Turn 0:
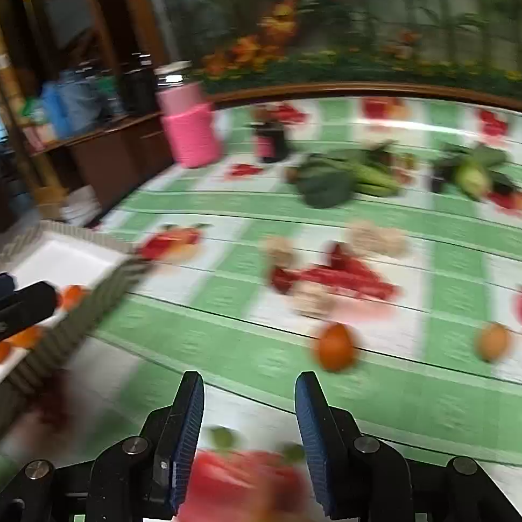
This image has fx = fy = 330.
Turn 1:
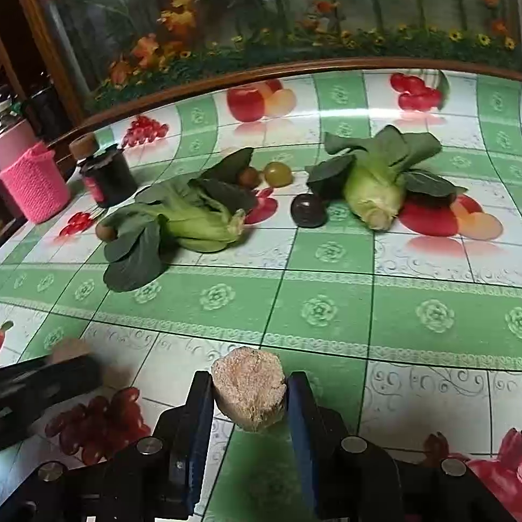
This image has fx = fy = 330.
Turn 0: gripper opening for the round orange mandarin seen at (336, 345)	2.9 centimetres
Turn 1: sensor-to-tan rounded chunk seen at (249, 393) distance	11.1 centimetres
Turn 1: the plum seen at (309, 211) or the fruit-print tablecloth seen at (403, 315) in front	the fruit-print tablecloth
